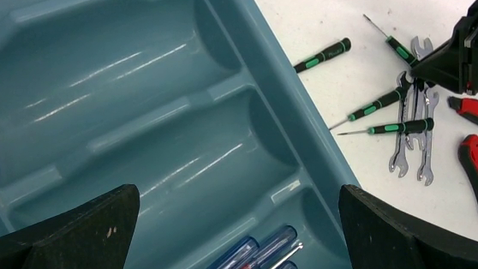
Q: Along the gripper's forward direction, how far do the fingertips have left to the thin black-handled screwdriver located at (416,126) (centimeters)? Number only.
A: 24.3
Q: Am I to the right of the thin black-handled screwdriver located at (416,126), meaning I should slide left?
A: no
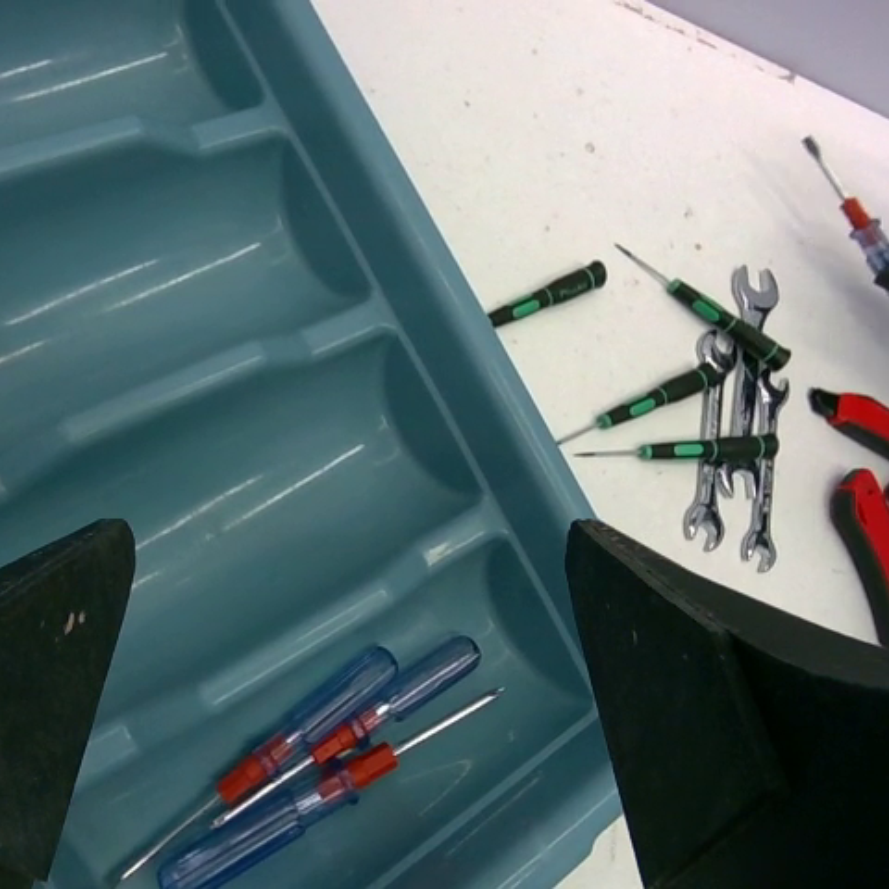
Q: Along the gripper's forward direction, how far do the fingertips have left to the teal-blue tray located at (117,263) (centimeters)? Number only.
A: 22.9
Q: Am I to the right of the green-marked screwdriver located at (743,449), meaning I should slide left?
A: no
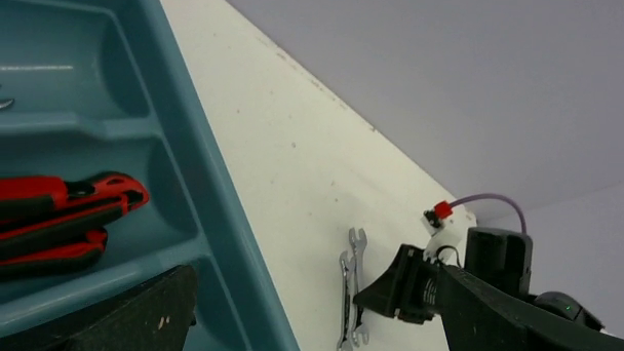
Q: Along the gripper's forward direction, how far do the fingertips have left to the teal tray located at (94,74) (centimeters)? Number only.
A: 27.0
Q: Am I to the right of the teal tray, meaning I should slide left?
A: yes
